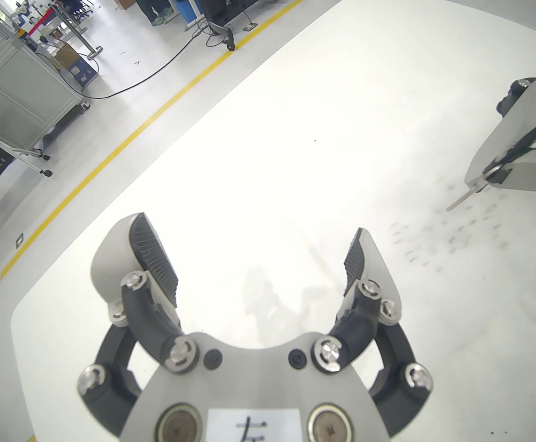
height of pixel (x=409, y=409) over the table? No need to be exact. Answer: 138 mm
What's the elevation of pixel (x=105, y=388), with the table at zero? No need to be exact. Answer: 167 mm
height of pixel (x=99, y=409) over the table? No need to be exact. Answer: 169 mm
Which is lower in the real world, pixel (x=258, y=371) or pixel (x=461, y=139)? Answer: Pixel (x=461, y=139)
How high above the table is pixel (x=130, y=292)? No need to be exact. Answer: 165 mm
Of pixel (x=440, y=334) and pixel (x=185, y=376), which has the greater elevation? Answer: Pixel (x=185, y=376)
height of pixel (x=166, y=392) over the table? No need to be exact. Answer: 170 mm
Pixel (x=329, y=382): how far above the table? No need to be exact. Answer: 155 mm
